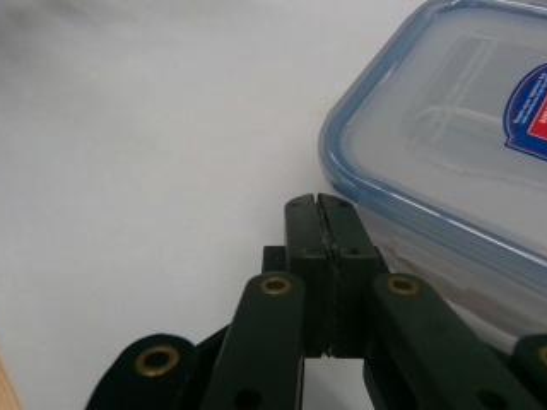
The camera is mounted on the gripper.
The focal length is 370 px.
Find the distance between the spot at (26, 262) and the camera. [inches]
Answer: Estimated at 6.4 in.
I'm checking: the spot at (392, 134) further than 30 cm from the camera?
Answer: nope
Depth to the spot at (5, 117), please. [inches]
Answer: 8.6 in from the camera.
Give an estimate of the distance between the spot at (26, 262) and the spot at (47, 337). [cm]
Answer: I get 3.8 cm.
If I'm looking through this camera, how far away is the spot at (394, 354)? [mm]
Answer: Approximately 59 mm.
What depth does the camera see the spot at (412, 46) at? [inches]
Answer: That's 7.3 in.
